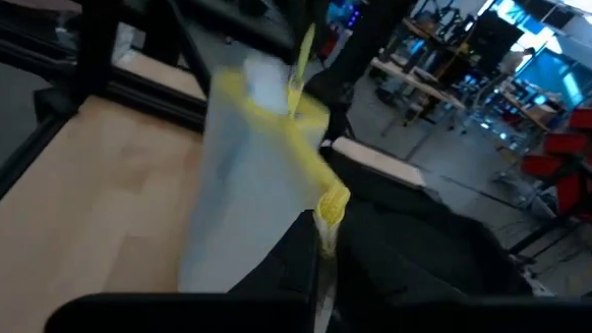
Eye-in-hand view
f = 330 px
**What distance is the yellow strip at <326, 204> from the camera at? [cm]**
Somewhere near 10.2 cm.

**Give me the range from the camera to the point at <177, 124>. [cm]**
It's about 54.3 cm away.

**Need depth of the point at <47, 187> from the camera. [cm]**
35.4 cm.

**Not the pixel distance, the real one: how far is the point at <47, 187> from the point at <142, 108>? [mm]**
About 204 mm.

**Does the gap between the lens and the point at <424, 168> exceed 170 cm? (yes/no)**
Yes

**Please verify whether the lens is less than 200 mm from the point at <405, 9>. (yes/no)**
No

